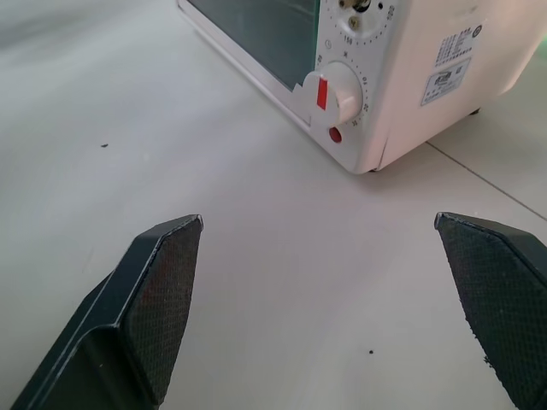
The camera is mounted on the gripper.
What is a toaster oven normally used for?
It is used for toasting, baking or heating food.

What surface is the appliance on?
A smooth white surface.

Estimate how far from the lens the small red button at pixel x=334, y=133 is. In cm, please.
~24.8cm

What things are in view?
A white appliance with dials and a dark glass front, and two black gripper fingers are in view.

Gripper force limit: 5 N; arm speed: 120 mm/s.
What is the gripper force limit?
The gripper force limit is 5 N.

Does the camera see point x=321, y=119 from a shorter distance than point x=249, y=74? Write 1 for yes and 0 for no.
1

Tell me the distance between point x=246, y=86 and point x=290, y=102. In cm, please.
~9.0cm

